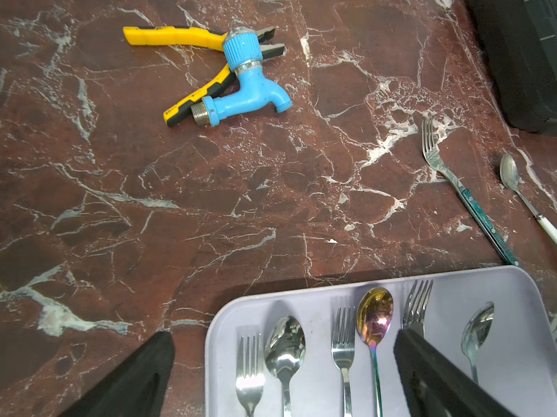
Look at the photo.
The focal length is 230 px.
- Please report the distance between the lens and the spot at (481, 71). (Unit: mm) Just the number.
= 377
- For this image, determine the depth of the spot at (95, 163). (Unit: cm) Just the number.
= 22.7
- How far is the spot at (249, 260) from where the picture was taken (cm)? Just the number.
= 23.3
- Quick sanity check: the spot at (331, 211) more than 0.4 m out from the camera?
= no
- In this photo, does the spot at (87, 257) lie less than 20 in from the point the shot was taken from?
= yes
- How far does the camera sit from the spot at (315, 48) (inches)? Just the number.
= 12.5
